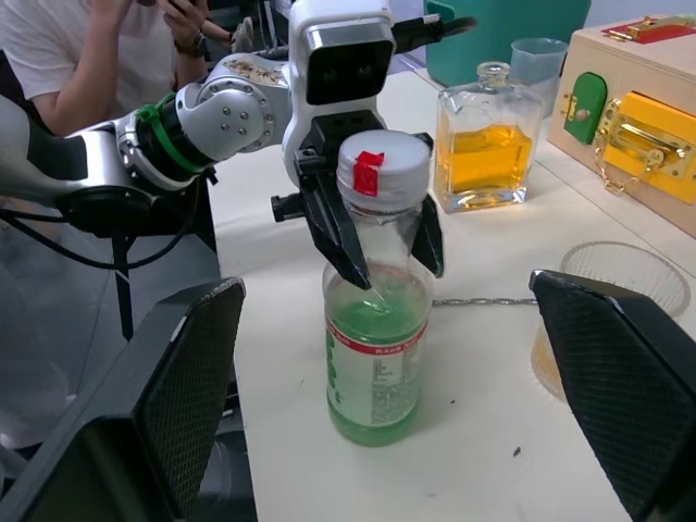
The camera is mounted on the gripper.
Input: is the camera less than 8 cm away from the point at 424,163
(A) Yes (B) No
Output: (B)
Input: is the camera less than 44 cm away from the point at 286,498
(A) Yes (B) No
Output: (A)
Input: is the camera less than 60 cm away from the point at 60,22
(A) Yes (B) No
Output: (B)
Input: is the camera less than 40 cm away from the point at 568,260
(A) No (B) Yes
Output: (B)
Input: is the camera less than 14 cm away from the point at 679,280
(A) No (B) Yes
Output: (A)
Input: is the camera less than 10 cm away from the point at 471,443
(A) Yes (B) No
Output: (B)
